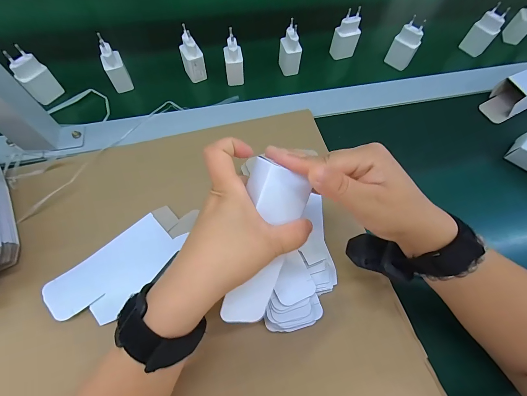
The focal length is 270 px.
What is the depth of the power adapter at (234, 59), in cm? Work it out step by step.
Endpoints: (229, 26), (237, 86)
True size ≈ 9.6 cm
Size in the image = √((237 − 229)² + (86 − 26)²) = 61 px
Distance = focal length × true size ÷ size in the image = 270 × 9.6 ÷ 61 = 42.5 cm
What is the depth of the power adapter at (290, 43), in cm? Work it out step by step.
Endpoints: (293, 17), (288, 76)
True size ≈ 9.8 cm
Size in the image = √((293 − 288)² + (76 − 17)²) = 59 px
Distance = focal length × true size ÷ size in the image = 270 × 9.8 ÷ 59 = 44.8 cm
